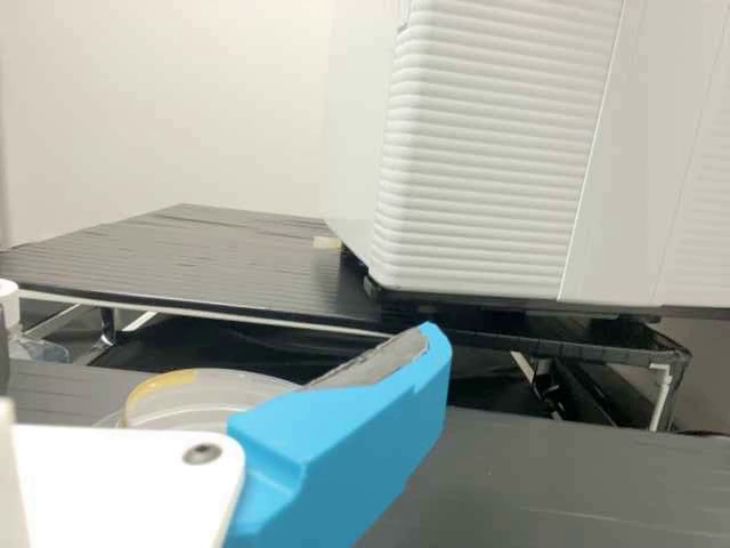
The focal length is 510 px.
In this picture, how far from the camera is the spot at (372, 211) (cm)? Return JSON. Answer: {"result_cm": 36.6}
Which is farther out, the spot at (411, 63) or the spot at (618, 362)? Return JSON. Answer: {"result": "spot at (618, 362)"}
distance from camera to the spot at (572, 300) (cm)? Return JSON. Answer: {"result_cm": 34.6}
